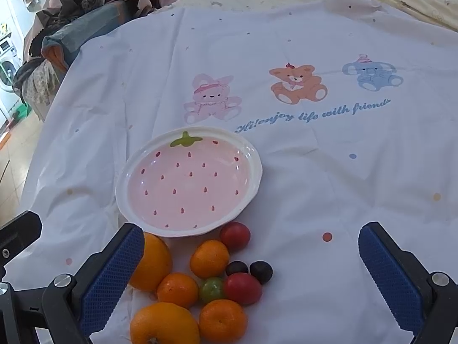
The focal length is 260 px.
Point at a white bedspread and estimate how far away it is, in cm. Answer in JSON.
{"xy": [455, 154], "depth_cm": 29.7}
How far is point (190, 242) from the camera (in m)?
0.280
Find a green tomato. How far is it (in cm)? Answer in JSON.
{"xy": [211, 290], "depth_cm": 22.1}
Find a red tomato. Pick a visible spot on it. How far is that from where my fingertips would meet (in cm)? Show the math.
Where the fingertips would meet: at (254, 222), depth ≈ 12.9 cm
Red tomato: at (235, 235), depth ≈ 27.0 cm
Ahead = object depth - fingertip depth = 27.0 - 12.9 = 14.1 cm
Right of the fingertips ≈ -1.9 cm
Down from the fingertips ≈ 5.4 cm
Total distance = sqrt(ahead^2 + right^2 + down^2) = sqrt(14.1^2 + (-1.9)^2 + 5.4^2) = 15.2 cm
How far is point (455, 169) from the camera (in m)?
0.281
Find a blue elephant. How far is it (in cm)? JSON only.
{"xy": [375, 76], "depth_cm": 46.7}
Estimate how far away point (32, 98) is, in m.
0.689
